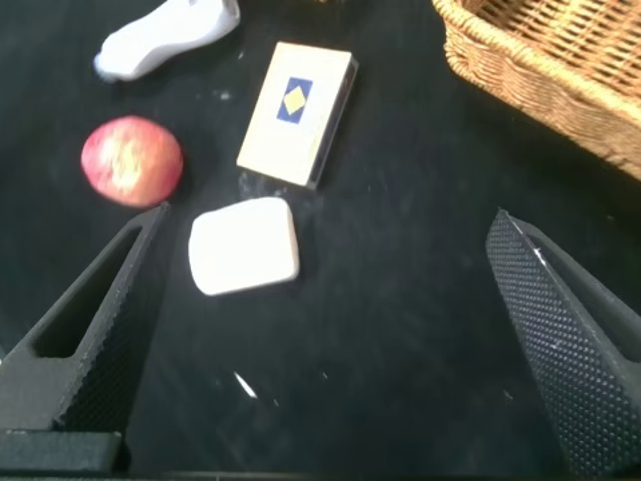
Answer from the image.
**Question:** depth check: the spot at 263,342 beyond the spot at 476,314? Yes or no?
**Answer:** Yes

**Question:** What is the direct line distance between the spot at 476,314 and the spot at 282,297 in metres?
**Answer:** 0.134m

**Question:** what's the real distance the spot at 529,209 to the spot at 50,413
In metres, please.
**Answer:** 0.266m

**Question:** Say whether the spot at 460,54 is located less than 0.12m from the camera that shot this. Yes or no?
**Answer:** No

